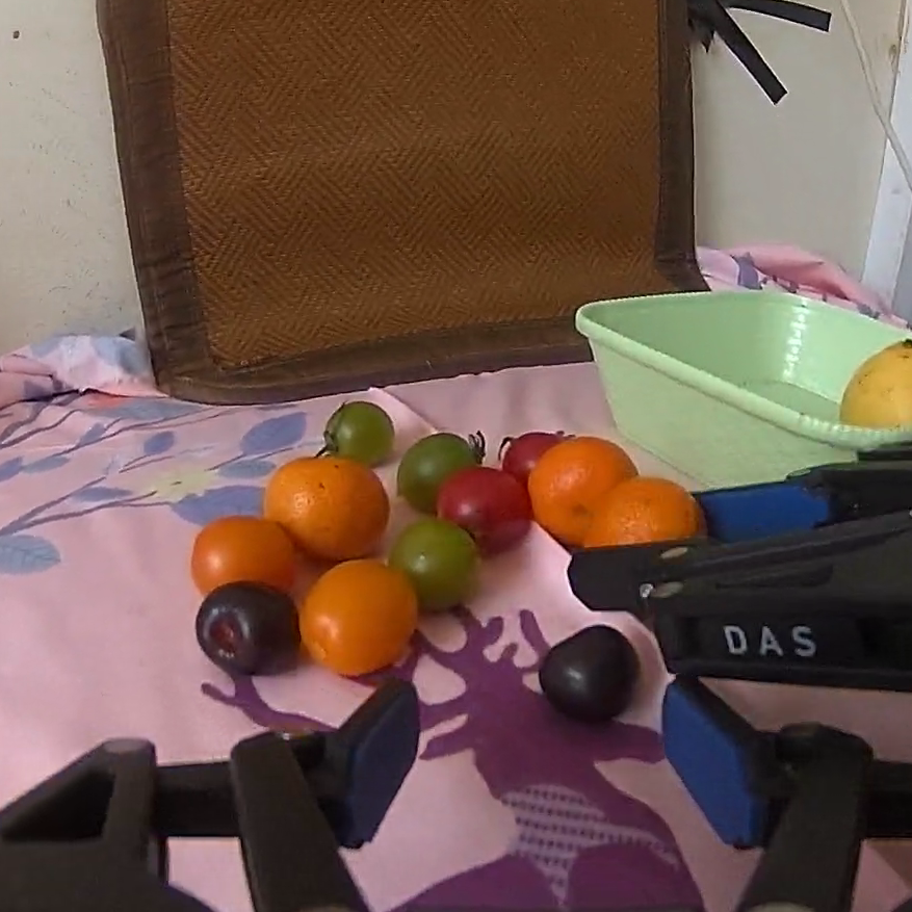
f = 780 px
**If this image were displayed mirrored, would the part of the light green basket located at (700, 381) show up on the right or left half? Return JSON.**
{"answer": "left"}

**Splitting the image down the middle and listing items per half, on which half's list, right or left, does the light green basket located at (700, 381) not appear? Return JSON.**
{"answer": "left"}

